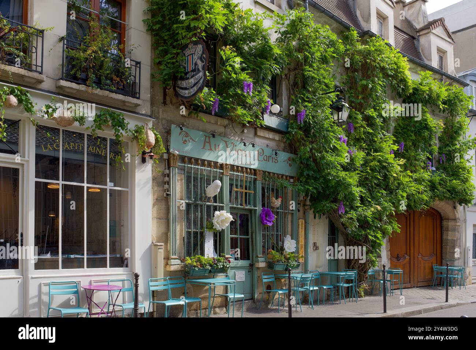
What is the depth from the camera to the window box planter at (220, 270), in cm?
979.7
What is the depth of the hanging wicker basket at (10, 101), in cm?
696.5
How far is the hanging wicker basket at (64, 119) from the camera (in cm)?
767.6
